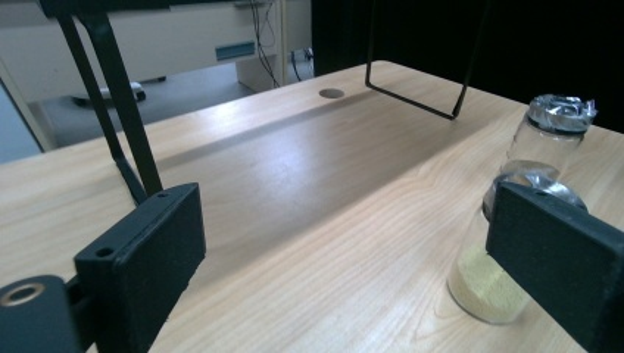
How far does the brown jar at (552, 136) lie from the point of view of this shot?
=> 37.9 cm.
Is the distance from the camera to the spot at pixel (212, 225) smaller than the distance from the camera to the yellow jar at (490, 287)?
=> Nope.
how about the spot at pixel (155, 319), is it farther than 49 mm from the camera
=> Yep.
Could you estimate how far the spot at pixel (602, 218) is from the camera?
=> 40.4 cm.
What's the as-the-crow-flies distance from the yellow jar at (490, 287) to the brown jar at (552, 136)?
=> 22.2 cm.
